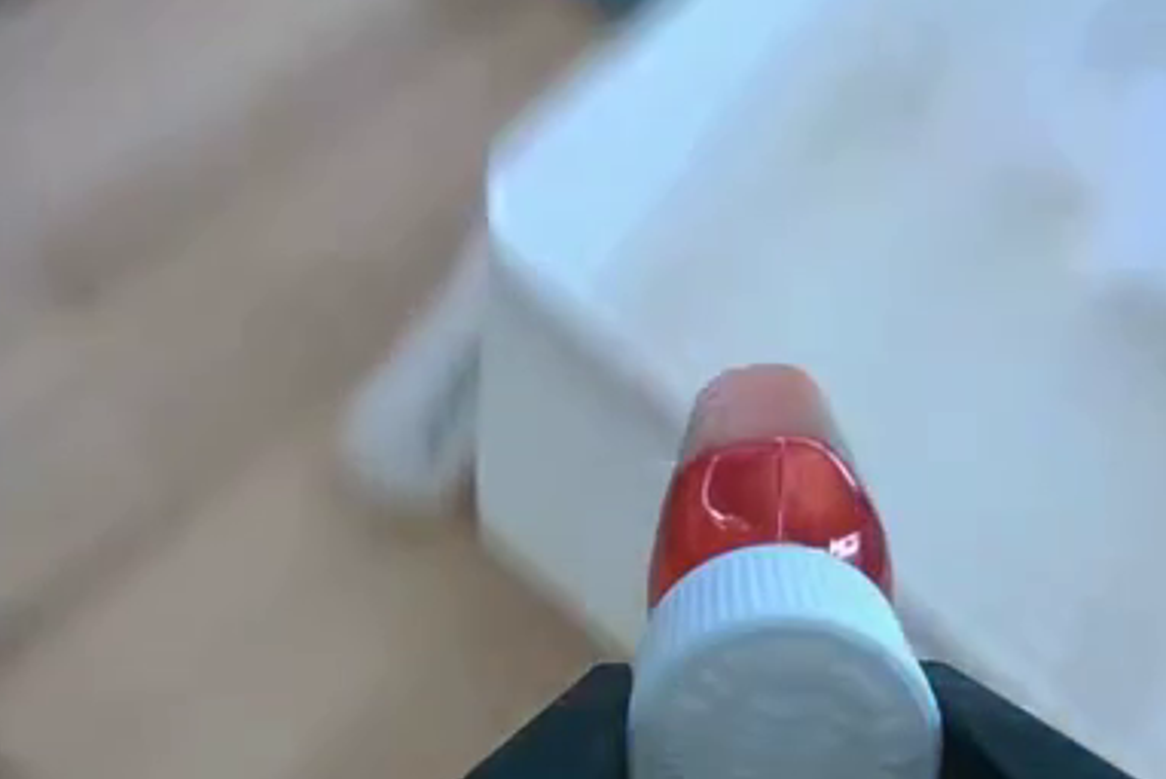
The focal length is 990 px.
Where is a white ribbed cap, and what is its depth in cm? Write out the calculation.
Position in the image: (779, 707)
Edge pixels: (630, 719), (938, 719)
Span in pixels = 938 - 630 = 308 px
True span ~ 2.8 cm
Depth = focal length * true span / span in pixels = 990 * 2.8 / 308 = 9.0 cm
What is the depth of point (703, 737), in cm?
8.9
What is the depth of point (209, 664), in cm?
37.5
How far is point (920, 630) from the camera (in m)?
0.20
